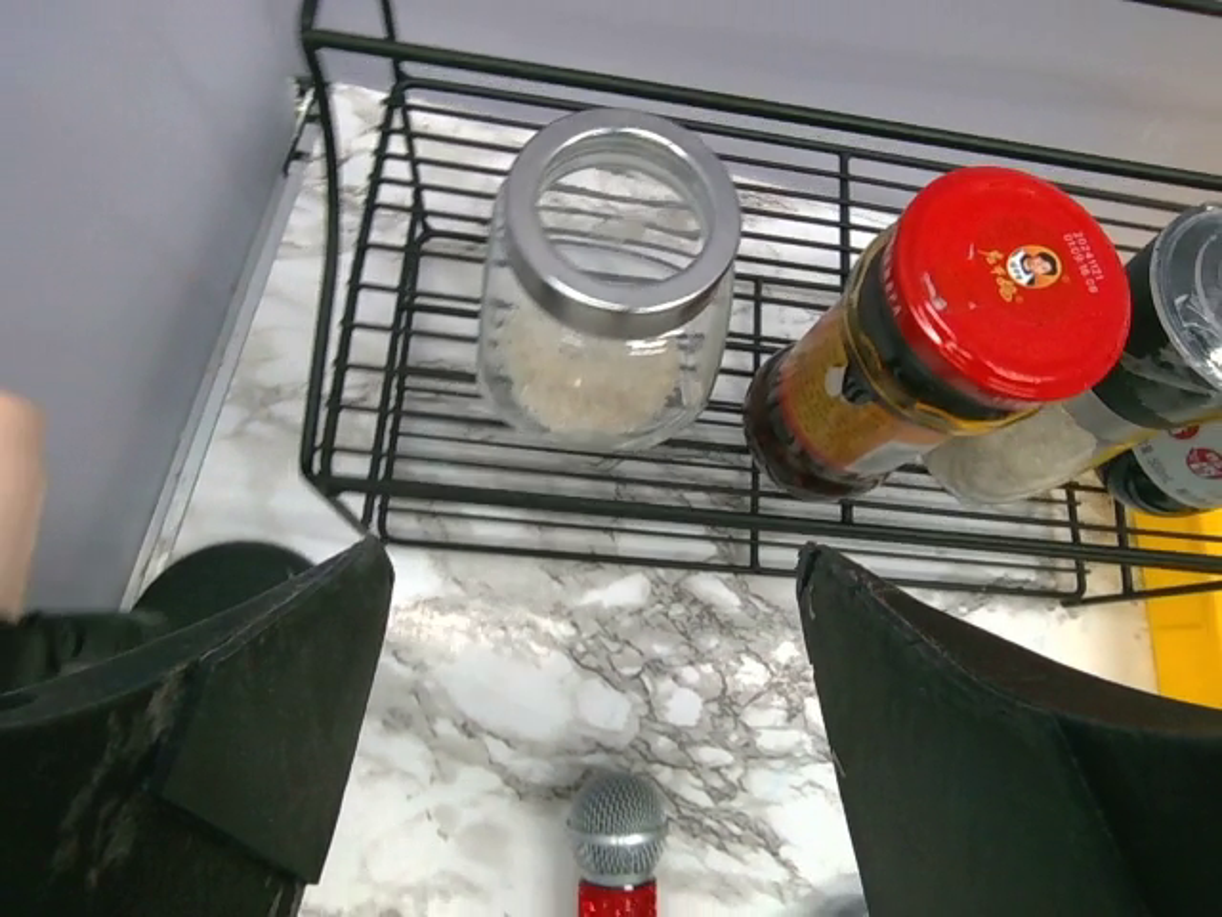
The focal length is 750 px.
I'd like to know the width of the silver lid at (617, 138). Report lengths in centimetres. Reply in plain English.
A gripper closing on the silver lid at (617, 138) needs an opening of about 6.7 centimeters.

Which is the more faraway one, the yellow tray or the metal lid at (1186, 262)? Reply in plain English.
Out of the yellow tray and the metal lid at (1186, 262), the one further from the camera is the yellow tray.

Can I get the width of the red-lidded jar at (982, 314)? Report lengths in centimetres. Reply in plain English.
The breadth of the red-lidded jar at (982, 314) is about 6.0 centimeters.

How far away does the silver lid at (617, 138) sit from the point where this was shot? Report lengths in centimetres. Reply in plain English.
The camera sees the silver lid at (617, 138) at a depth of 21.6 centimeters.

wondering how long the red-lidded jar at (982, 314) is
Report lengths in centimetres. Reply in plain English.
The estimated length of the red-lidded jar at (982, 314) is 13.5 centimeters.

